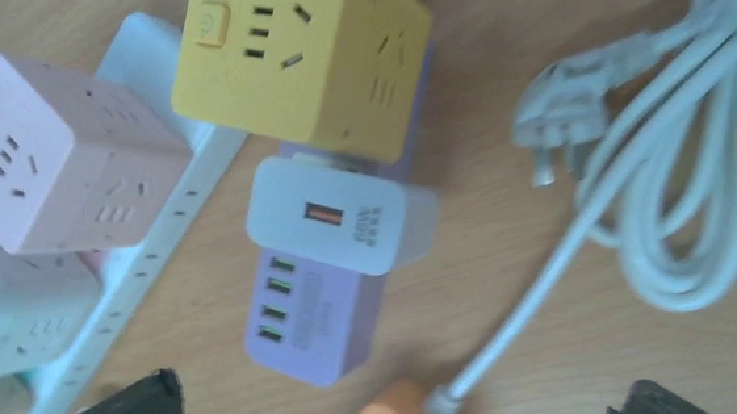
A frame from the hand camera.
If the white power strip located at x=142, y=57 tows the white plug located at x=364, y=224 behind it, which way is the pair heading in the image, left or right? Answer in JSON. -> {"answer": "left"}
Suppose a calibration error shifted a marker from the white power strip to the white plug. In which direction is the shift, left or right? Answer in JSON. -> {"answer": "right"}
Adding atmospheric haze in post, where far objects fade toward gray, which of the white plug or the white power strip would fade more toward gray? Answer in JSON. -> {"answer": "the white power strip"}
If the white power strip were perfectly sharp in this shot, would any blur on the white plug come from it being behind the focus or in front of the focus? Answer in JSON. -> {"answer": "in front of the focus"}
